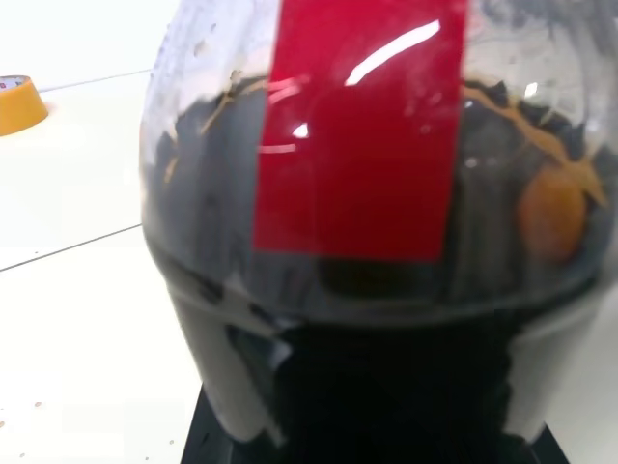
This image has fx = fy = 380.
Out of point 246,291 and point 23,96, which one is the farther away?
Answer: point 23,96
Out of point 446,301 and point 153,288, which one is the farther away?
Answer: point 153,288
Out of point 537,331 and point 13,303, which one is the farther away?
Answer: point 13,303
